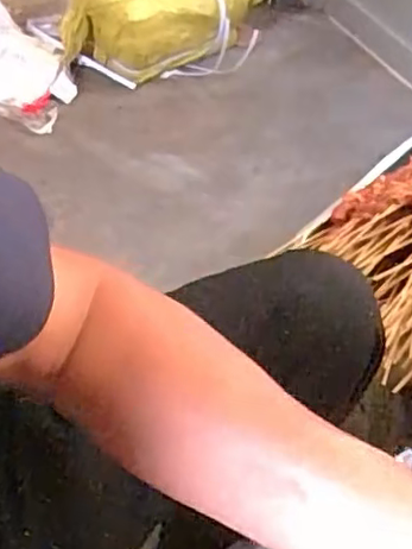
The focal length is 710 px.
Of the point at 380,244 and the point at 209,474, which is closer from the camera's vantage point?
the point at 209,474

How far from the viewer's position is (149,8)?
1232mm

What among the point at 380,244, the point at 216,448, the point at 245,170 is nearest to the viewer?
the point at 216,448

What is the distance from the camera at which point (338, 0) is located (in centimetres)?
144.8

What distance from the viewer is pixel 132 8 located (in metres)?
1.217

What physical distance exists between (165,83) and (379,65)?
0.457 meters

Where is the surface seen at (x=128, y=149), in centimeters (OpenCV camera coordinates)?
(-13.7, -22.3, 123.2)

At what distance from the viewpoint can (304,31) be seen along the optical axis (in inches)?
58.04

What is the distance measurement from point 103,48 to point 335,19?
0.522m

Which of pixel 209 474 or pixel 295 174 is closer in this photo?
pixel 209 474

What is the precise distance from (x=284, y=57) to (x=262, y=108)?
0.162 metres

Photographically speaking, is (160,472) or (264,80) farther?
(264,80)

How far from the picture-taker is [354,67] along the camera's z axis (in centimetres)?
142.7

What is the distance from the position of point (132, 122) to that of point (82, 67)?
17.7cm

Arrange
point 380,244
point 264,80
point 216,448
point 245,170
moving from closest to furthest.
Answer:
point 216,448 < point 380,244 < point 245,170 < point 264,80

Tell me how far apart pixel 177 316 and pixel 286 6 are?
130.4 cm

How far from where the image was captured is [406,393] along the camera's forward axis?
612 millimetres

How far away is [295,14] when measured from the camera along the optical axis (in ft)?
4.934

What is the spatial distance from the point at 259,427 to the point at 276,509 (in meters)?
0.035

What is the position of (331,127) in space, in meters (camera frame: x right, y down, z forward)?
(0.239, -0.279, 1.316)

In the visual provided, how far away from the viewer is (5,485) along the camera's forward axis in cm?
46.7

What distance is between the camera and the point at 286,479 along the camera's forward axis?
0.329m

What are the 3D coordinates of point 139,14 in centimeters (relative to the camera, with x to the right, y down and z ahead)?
(-12.0, -46.7, 122.4)
